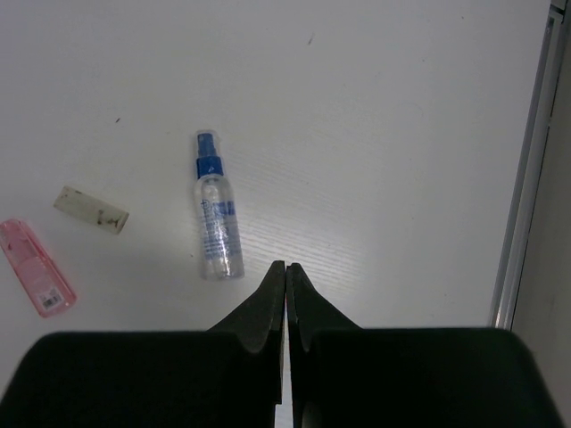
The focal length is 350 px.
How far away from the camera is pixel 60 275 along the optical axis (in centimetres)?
28.7

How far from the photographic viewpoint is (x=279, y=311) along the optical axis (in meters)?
0.093

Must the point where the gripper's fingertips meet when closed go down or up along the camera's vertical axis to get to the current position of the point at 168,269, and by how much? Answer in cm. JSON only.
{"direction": "down", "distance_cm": 2.3}

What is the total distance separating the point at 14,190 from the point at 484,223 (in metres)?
0.448

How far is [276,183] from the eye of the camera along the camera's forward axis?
1.095 ft

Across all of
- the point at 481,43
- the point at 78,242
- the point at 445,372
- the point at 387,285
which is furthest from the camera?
the point at 481,43

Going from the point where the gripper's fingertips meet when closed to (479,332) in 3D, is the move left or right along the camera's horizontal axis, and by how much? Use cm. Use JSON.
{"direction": "right", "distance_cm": 2.1}

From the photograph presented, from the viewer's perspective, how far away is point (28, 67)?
0.976 ft

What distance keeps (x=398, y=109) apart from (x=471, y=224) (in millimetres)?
146

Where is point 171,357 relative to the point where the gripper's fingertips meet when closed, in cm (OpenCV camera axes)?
(-0.8, -0.9, -11.7)

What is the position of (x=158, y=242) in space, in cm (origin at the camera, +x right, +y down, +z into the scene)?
(-11.7, 2.2, 30.6)

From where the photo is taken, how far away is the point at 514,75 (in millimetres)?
407

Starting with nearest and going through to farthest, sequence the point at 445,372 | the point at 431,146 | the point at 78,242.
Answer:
the point at 445,372, the point at 78,242, the point at 431,146

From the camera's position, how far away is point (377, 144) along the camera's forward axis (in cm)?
36.1

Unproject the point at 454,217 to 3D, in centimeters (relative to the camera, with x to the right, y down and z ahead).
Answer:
(17.3, -0.1, 37.2)

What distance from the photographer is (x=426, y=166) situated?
370 millimetres

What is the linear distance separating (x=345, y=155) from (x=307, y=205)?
0.214 ft

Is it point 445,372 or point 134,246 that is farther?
point 134,246

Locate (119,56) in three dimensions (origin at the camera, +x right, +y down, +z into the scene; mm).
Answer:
(-156, -147, 315)

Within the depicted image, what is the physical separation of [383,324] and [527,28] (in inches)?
15.46

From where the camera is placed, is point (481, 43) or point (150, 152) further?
point (481, 43)

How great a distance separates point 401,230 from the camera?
0.357m

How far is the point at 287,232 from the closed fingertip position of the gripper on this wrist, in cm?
18.3

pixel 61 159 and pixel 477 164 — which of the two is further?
pixel 477 164

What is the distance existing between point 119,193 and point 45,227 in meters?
0.064

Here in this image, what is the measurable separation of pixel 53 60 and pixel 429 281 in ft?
1.338

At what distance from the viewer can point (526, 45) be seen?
416mm
